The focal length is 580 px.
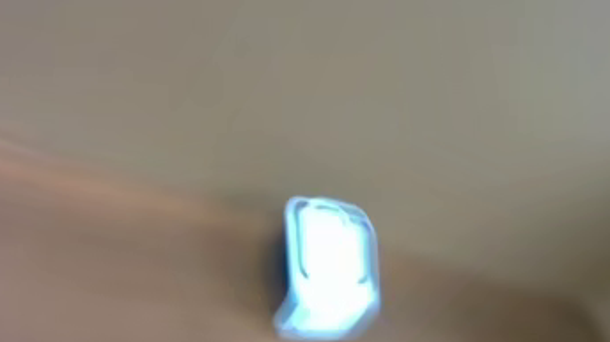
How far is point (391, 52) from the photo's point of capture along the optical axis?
556 mm

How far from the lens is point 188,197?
2.140ft

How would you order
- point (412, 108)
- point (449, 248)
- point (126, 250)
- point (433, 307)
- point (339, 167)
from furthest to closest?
point (449, 248), point (433, 307), point (339, 167), point (412, 108), point (126, 250)

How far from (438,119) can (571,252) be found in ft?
1.423

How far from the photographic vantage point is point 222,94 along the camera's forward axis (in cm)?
56.4

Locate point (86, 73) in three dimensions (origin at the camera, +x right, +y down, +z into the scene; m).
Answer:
(-0.181, -0.080, 0.527)

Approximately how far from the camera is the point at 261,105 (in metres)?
0.582

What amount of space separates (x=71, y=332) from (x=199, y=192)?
0.214 m

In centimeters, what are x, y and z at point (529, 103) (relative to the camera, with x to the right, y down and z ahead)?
(25.4, -7.8, 63.3)

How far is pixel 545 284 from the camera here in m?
0.959

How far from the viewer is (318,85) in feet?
1.879

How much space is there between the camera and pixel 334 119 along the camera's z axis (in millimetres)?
609

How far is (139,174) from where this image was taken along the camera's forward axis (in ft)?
2.039

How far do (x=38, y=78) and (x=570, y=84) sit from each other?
523 mm

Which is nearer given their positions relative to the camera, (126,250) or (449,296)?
(126,250)

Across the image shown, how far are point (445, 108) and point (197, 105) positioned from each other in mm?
256

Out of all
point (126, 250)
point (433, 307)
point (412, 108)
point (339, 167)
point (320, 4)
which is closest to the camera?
point (320, 4)

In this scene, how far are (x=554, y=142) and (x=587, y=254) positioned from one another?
323 millimetres

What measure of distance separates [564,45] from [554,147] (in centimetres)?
16.0

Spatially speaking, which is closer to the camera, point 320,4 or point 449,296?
point 320,4

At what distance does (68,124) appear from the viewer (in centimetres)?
56.5

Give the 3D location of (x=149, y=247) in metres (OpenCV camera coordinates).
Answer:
(-0.147, 0.075, 0.583)

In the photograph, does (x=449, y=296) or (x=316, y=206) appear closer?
(x=316, y=206)
